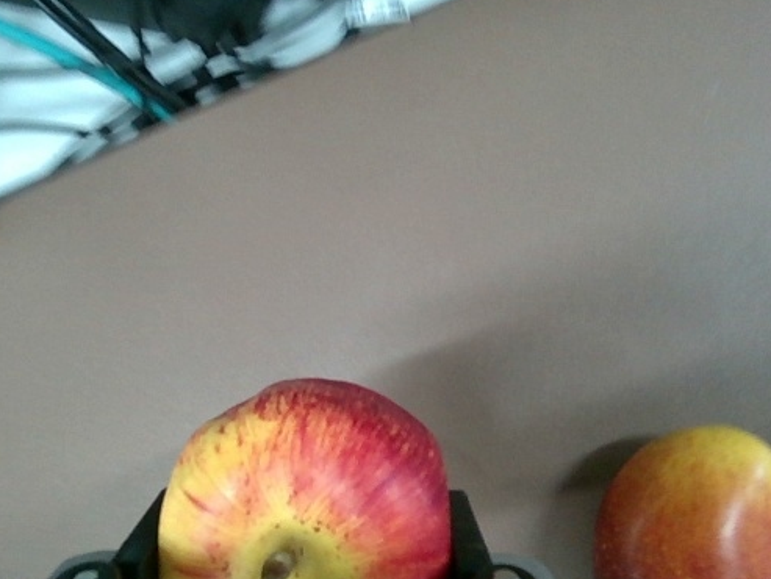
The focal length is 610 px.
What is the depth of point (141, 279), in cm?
30.0
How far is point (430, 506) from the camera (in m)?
0.125
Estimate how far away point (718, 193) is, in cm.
25.2
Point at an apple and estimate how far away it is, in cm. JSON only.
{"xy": [305, 521], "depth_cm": 12.0}
